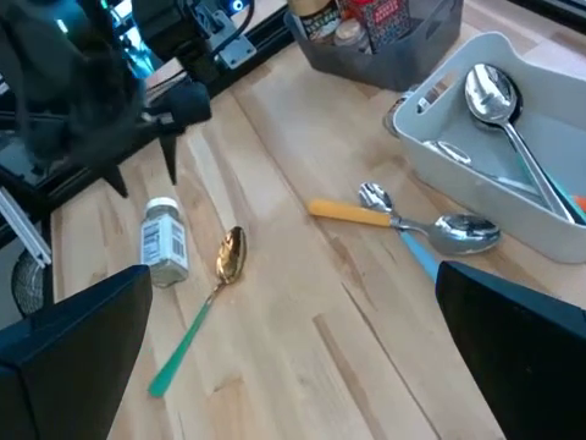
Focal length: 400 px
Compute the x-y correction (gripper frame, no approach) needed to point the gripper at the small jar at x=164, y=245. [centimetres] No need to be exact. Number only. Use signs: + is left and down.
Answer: [13, 14]
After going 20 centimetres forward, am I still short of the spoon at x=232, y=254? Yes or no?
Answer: yes
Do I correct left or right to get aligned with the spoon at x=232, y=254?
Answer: left
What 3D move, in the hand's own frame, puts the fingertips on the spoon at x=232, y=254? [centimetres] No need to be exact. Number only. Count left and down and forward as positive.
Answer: [5, 14, 31]
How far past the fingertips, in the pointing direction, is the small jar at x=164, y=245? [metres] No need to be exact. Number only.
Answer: 0.33
